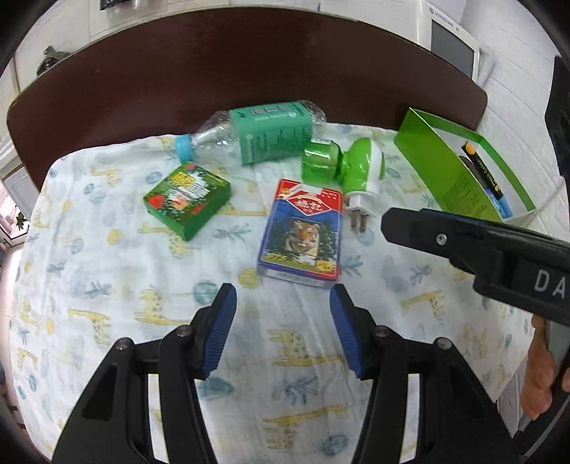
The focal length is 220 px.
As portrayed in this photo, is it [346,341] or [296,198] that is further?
[296,198]

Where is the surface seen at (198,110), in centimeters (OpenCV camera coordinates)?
(-9.8, -13.7, 20.2)

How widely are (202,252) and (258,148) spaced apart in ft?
0.351

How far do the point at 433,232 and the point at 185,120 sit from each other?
25.5cm

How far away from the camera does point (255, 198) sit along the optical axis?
19.6 centimetres

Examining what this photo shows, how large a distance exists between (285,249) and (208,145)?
12.7 centimetres

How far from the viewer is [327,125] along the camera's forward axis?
0.836 ft

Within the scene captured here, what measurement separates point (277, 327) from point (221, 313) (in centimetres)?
5.6

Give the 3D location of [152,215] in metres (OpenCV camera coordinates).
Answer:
(-0.121, -0.017, 0.170)

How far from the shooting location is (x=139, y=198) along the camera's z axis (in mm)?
182

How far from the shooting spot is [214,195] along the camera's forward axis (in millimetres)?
171

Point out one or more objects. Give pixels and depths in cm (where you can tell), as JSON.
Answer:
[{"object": "soft giraffe-print cloth", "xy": [106, 303], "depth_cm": 12.3}, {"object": "rounded green plastic plug-in", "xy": [345, 169], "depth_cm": 18.5}, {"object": "crinkled clear bottle", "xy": [257, 131]}, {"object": "pale giraffe-print cloth", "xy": [118, 285], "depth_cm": 13.3}, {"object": "small green box", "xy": [187, 198], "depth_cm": 16.5}, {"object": "glossy flat card box", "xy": [301, 232], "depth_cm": 16.1}]

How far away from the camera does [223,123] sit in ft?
0.585

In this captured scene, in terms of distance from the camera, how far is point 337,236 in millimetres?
163

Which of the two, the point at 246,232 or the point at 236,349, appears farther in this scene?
the point at 246,232

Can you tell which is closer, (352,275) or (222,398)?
(222,398)

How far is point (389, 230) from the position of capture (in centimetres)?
10.2

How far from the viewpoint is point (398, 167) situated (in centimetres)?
25.8
